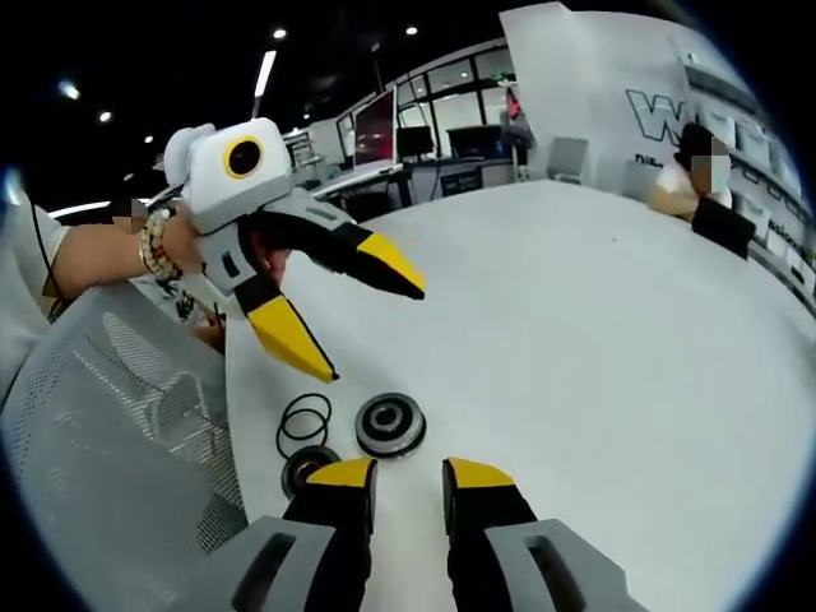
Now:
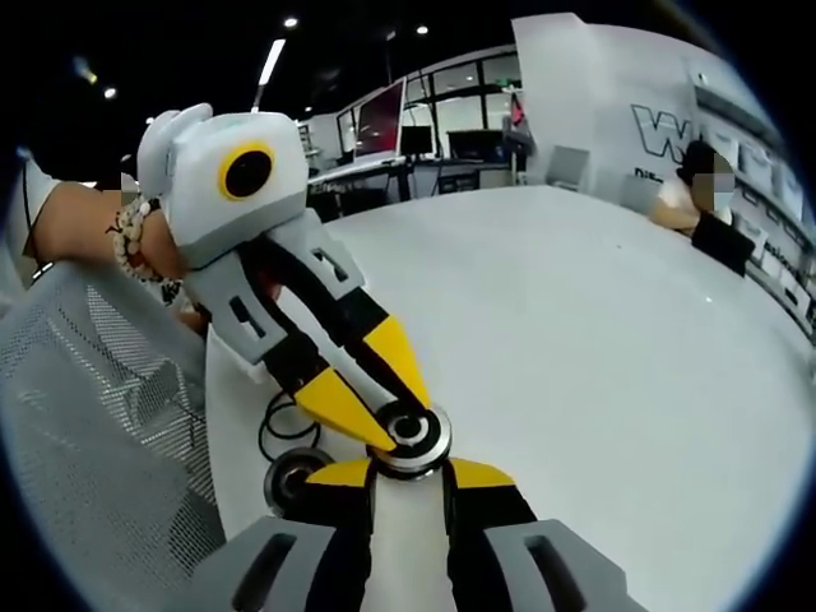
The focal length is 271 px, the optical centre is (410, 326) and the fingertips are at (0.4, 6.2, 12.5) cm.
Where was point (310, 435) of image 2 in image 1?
[319, 435]
